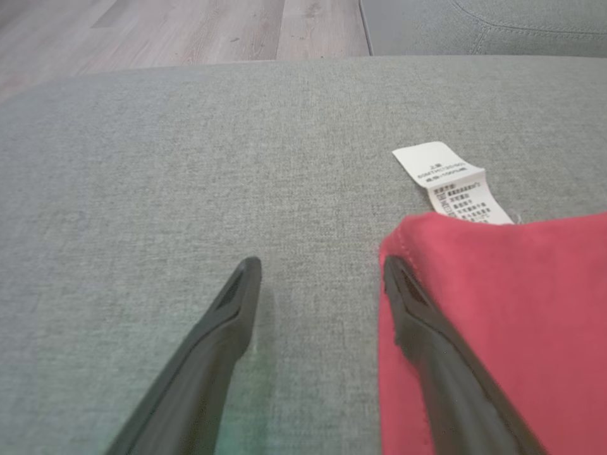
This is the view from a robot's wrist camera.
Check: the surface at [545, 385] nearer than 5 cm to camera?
No.

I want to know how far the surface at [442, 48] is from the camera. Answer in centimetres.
38.5 cm.

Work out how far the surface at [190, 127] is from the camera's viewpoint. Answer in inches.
6.9 in.

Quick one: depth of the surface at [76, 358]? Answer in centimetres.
10.2 cm.

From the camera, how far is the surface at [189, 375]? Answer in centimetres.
6.4 cm.

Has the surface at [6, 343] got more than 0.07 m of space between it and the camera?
Yes.

